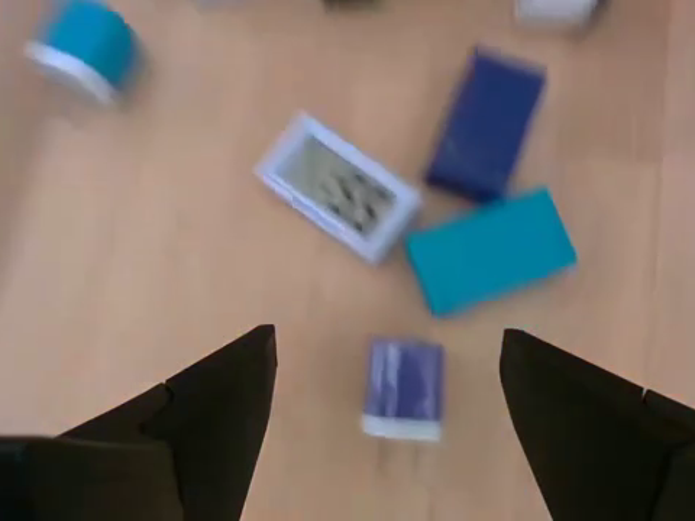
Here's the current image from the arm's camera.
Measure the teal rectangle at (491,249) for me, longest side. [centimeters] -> 6.4
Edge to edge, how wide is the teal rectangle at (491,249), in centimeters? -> 3.5
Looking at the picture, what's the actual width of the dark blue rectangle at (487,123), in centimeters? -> 3.3
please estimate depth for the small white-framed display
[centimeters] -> 21.0
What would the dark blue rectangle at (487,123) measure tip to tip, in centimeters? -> 6.4
